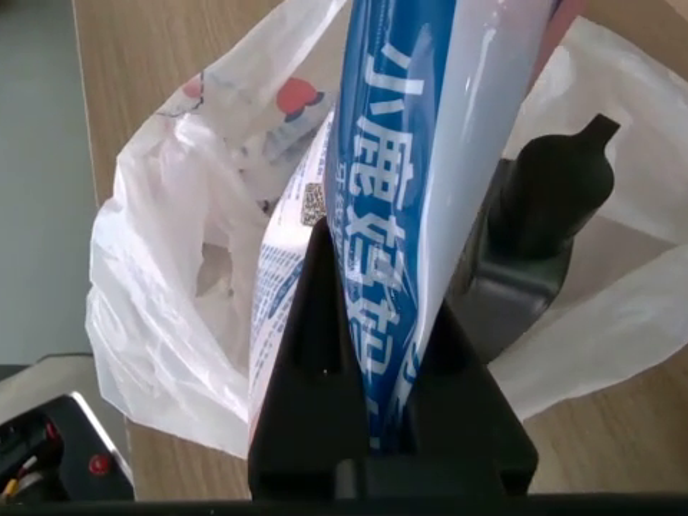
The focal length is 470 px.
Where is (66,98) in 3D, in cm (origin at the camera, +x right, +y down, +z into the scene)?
(-79.3, -45.8, 128.2)

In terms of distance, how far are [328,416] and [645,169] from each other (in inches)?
8.41

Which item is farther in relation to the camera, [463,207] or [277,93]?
[277,93]

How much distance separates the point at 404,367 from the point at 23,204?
1352 millimetres

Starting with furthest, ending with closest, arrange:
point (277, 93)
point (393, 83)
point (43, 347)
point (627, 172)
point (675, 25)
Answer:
point (43, 347) → point (675, 25) → point (277, 93) → point (627, 172) → point (393, 83)

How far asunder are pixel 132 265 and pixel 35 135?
4.358 feet

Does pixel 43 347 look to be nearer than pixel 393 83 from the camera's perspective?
No

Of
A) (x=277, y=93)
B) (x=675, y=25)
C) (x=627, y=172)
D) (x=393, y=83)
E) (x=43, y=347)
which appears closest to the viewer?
(x=393, y=83)

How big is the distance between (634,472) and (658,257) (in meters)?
0.108

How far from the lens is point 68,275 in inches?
41.26

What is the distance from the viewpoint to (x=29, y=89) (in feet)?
4.262

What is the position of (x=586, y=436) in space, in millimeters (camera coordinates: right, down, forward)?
(125, 92, 249)

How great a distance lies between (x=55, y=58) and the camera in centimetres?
135.3

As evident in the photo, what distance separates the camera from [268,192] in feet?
0.980

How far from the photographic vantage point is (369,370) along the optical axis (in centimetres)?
7.5

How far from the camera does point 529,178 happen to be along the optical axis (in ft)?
0.525

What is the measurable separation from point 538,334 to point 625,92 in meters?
0.116

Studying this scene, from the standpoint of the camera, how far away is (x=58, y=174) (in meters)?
1.169

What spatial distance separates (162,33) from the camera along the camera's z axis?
1.253 feet

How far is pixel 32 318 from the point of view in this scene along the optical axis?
1.007m

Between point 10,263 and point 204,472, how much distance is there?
3.620ft

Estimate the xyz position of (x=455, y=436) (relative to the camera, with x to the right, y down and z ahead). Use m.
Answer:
(0.016, 0.026, 0.069)
